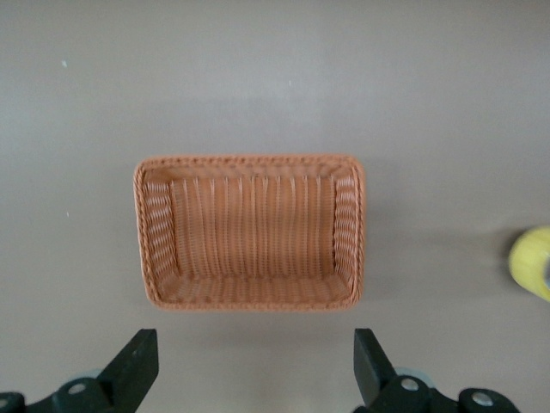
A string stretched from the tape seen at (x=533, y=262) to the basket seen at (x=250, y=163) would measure 45.4 cm.
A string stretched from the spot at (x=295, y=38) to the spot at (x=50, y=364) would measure 70.9 cm.
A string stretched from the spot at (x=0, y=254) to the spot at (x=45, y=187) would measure 14.9 cm.
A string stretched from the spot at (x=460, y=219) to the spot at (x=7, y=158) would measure 75.2 cm.
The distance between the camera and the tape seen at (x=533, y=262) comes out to 50.3 cm.
